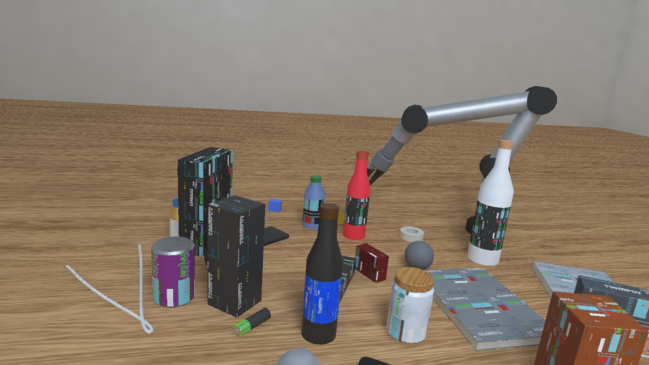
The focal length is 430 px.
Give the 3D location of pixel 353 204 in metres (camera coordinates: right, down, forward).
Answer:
(0.076, 0.057, 1.095)

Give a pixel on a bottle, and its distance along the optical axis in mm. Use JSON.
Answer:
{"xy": [313, 203], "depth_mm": 1147}

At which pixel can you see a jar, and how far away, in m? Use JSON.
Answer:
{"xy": [410, 305], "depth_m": 0.695}

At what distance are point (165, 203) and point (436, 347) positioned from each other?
888 millimetres

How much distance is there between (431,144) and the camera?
260.2 cm

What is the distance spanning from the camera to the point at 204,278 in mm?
873

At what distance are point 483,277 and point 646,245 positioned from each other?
671 mm

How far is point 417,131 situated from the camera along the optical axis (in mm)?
1130

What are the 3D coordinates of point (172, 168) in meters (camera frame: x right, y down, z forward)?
(-0.588, -0.054, 1.640)

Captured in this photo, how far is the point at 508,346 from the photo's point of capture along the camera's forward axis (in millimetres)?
732

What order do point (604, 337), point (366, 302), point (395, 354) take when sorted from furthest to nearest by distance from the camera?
point (366, 302) > point (395, 354) > point (604, 337)

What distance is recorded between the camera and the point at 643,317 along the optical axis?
550 mm

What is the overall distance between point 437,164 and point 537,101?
99.0cm

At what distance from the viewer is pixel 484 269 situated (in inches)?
38.31

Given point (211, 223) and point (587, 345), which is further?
point (211, 223)

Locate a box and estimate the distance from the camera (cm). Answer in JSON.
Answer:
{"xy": [371, 262], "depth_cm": 91.1}

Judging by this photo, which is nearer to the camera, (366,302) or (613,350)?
(613,350)

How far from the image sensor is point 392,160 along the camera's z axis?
121.9 centimetres

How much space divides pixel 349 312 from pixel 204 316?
26.2cm

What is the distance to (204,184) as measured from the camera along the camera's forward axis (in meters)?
0.920
